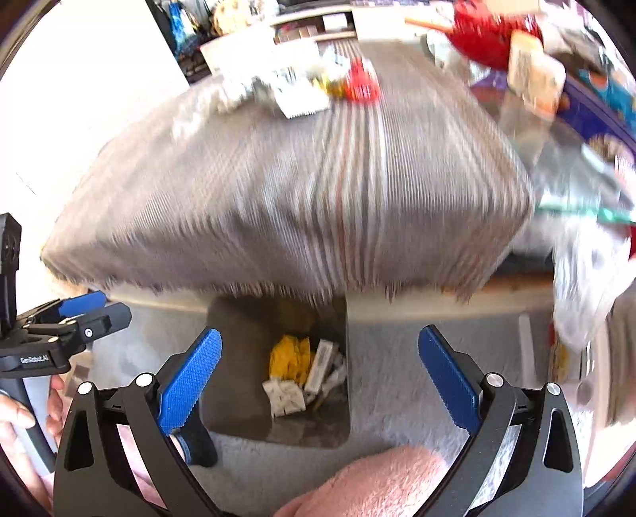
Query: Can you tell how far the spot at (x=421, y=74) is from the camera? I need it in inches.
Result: 9.4 in
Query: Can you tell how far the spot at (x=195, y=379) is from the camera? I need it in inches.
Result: 3.0 in
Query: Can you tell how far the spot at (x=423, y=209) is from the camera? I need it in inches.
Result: 5.6 in
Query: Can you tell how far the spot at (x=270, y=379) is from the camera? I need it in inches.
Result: 15.9 in
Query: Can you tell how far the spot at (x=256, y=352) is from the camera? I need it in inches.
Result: 16.2 in
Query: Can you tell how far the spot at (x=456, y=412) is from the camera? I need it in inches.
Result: 2.6 in
